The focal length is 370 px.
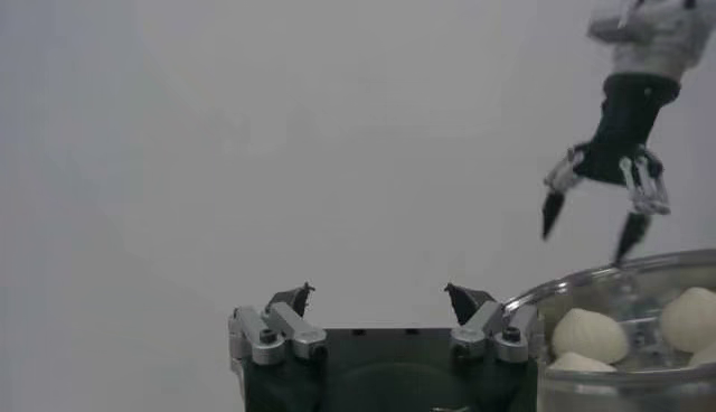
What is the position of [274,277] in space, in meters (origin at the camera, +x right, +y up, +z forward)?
(-0.139, -0.108, 0.616)

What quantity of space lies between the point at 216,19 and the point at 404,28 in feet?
1.069

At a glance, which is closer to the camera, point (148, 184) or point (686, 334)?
point (686, 334)

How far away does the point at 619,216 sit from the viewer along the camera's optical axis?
0.693 m

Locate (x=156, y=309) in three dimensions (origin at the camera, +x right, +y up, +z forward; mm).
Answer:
(-329, -158, 598)

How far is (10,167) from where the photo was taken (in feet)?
1.903

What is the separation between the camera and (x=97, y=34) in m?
0.603

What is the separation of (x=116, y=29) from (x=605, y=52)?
87.2cm

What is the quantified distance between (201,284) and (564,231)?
647mm

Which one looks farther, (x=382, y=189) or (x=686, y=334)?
(x=382, y=189)

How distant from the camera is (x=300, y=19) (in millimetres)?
641

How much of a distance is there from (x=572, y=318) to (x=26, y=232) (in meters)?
0.802

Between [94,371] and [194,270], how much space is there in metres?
0.222

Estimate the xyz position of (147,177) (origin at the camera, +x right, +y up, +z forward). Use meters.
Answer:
(-0.345, 0.057, 0.600)

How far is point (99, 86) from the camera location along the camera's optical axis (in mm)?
596

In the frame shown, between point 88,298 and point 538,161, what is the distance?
809 mm

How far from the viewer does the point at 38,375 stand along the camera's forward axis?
579 millimetres

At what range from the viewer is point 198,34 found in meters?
0.616

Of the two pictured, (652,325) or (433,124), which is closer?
(652,325)

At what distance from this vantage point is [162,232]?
1.973 feet

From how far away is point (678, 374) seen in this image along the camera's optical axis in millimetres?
211
